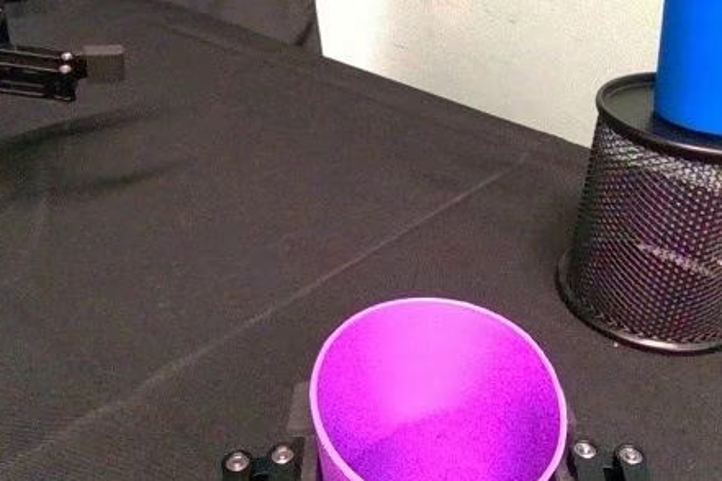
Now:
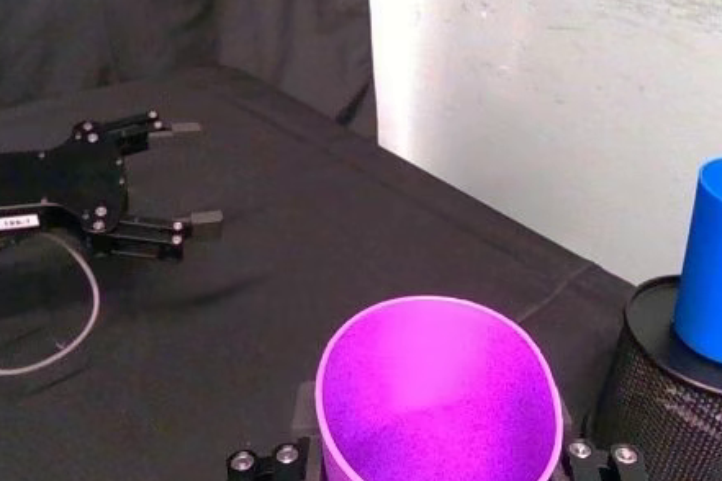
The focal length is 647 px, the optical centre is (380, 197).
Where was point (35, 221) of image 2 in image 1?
out of view
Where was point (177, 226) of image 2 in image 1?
[66, 56]
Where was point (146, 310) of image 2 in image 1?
[46, 193]
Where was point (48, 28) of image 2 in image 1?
out of view
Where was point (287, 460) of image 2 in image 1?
on the gripper
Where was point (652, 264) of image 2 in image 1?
hidden
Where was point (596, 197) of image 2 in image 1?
[556, 119]
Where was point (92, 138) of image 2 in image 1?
out of view
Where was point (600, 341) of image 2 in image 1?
[569, 199]
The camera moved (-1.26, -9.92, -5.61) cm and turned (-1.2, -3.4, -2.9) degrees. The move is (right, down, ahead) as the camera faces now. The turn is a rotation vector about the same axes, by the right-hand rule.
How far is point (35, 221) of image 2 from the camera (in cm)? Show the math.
Match in image 1: out of view, so can't triangulate
Depth by eye ≈ 36.4 cm
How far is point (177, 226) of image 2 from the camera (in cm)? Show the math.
Match in image 1: (66, 56)
Lens distortion: small
With the camera's turn undone = (66, 56) rotated by (1.2, 3.4, 2.9) degrees = (118, 31)
Shift in y = 31 - 226 = -195 px
Pixels from centre = 31 - 197 = -166 px
Depth = (focal length · move down - pixels from centre · move ahead) / shift = (647 · (-9.92) - (-166) · (-5.61)) / (-195) = (-6418.24 - 931.26) / (-195) = -7349.5 / (-195) = 37.7 cm
